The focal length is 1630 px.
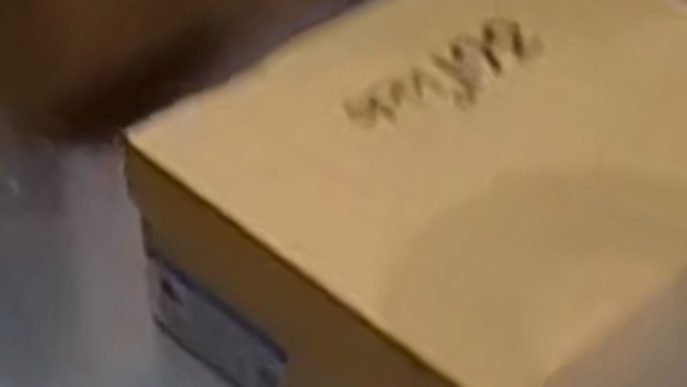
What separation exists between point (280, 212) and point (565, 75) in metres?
0.18

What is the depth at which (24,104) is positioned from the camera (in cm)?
96.6

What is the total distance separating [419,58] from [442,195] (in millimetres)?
99

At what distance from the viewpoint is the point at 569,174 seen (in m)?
0.80

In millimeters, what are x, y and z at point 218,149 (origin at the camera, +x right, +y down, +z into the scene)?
(-62, -22, 809)

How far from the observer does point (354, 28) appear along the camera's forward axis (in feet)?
2.89

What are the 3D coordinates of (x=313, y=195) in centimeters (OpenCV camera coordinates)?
(-1.4, 0.1, 79.0)

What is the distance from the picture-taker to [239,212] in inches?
30.76

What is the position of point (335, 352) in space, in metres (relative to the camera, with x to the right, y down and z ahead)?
(-0.004, 0.075, 0.773)

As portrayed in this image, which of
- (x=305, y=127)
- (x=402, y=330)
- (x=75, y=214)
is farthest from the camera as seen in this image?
(x=75, y=214)

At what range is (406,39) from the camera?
0.87m

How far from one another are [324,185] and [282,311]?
6.5cm

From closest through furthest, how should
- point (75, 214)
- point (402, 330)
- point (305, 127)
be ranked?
1. point (402, 330)
2. point (305, 127)
3. point (75, 214)

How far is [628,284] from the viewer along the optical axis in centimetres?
74.8

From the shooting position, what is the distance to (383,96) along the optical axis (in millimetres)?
840

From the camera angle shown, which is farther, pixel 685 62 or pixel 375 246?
pixel 685 62

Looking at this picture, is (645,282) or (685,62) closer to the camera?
(645,282)

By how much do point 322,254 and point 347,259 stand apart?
12mm

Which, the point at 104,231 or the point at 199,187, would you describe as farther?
the point at 104,231

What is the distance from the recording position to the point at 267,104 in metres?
0.83

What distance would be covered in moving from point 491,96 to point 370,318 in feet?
0.53

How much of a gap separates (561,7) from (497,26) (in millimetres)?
41

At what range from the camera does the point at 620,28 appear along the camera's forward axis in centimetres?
88.1
